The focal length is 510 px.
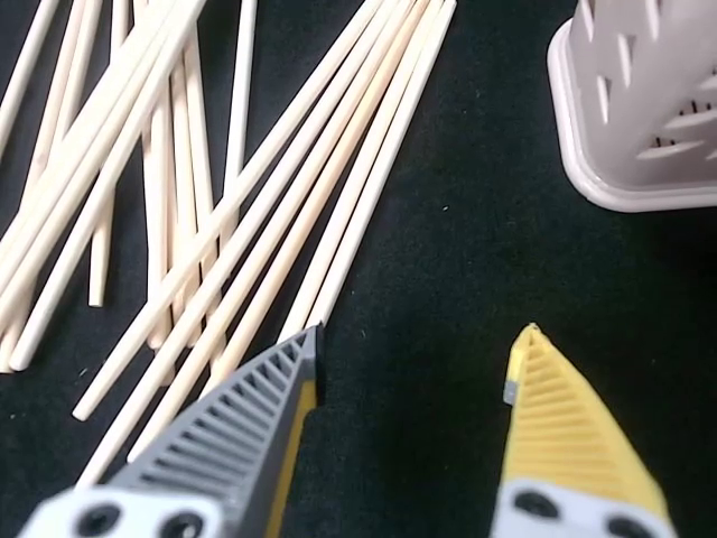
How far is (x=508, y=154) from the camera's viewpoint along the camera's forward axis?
6.60 inches

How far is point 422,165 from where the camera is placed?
17.0cm

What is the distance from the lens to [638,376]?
0.145m

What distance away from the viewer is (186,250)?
16.4 cm

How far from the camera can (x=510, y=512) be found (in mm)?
75

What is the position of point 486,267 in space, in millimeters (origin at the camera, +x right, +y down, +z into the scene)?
(44, 2, 158)

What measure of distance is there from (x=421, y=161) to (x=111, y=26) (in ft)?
0.442

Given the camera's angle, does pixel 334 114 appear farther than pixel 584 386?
Yes

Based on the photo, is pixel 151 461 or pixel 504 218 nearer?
pixel 151 461

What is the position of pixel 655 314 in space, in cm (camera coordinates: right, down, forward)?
(9.0, 1.5, 14.9)

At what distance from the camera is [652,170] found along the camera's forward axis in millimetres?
145

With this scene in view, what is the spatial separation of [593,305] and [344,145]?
0.303ft

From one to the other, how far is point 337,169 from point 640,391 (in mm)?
112

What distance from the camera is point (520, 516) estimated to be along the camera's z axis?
0.075 m

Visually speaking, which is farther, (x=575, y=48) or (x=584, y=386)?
(x=575, y=48)

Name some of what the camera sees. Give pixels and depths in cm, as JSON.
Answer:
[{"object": "chopsticks", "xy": [281, 214], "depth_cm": 16.5}]

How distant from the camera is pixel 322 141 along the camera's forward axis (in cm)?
17.2

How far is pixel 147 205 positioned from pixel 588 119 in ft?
0.473
